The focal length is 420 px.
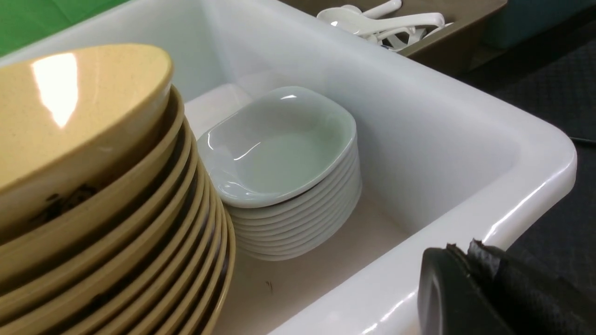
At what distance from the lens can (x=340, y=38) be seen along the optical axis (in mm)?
352

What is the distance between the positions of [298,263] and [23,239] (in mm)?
251

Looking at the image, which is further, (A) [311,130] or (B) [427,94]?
(A) [311,130]

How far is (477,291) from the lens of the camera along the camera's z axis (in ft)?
0.31

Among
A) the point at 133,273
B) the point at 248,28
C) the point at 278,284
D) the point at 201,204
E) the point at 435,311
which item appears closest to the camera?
the point at 435,311

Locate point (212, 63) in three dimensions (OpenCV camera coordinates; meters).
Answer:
(-0.124, -0.155, 0.597)

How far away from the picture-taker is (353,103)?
35.3 cm

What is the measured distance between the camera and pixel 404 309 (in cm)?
17.1

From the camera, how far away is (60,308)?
0.18 metres

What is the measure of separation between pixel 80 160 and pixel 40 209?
24 millimetres

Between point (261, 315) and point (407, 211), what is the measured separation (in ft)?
0.49

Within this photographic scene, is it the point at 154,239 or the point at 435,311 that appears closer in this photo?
the point at 435,311

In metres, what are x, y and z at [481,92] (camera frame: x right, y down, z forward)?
(0.108, -0.047, 0.250)

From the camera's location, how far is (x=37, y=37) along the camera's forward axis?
0.55 metres

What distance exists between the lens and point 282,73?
1.493 ft

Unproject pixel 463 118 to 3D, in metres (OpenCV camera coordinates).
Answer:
(0.096, -0.032, 0.247)

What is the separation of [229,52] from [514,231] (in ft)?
1.55

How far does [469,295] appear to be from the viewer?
0.09 m

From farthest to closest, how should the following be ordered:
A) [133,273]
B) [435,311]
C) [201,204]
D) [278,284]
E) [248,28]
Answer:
[248,28], [278,284], [201,204], [133,273], [435,311]

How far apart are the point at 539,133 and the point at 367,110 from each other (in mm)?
143

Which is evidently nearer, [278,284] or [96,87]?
[96,87]

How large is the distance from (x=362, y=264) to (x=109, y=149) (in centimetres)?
24.5

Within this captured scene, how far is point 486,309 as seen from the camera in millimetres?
89
